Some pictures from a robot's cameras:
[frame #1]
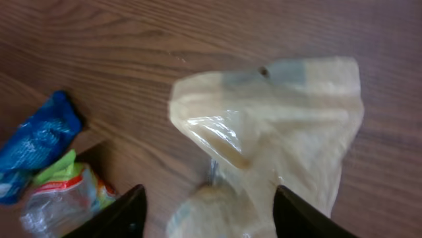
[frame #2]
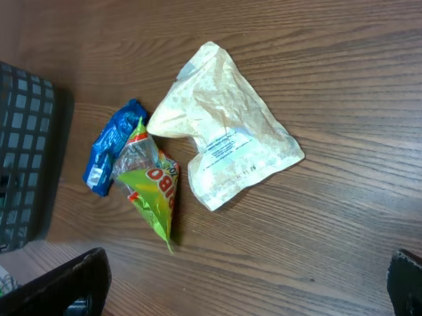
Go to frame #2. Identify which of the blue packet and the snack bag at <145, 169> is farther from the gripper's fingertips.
the blue packet
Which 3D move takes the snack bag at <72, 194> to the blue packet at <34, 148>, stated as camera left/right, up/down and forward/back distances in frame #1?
left: 61 millimeters, up: 42 millimeters, forward: 28 millimeters
